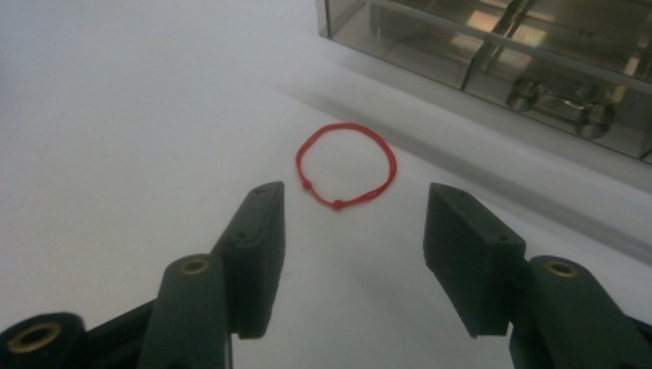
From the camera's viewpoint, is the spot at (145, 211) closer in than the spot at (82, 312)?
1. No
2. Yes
1.
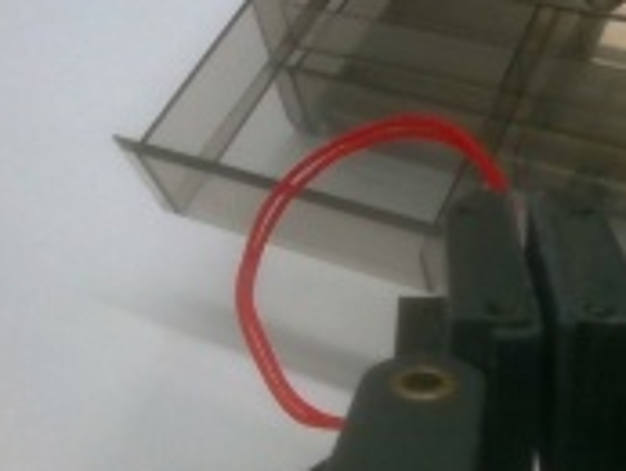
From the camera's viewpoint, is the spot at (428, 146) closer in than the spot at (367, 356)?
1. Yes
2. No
2.
